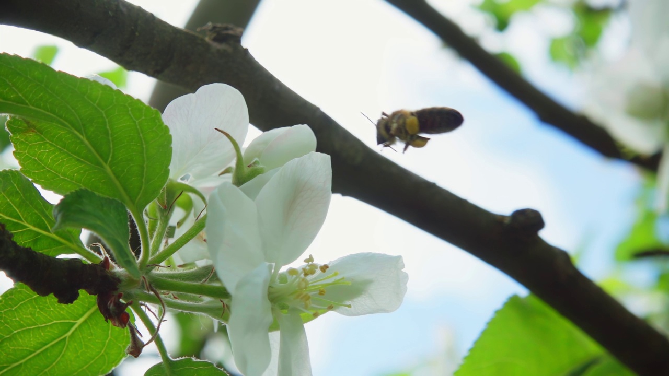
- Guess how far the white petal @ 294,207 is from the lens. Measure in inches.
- 5.8 inches
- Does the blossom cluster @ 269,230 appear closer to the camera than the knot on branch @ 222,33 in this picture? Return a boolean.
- true
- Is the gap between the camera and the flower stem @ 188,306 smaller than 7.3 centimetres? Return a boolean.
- false
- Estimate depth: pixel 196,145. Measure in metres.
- 0.157 metres
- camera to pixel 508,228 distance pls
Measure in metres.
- 0.205 metres
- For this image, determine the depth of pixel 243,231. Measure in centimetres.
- 13.8 centimetres
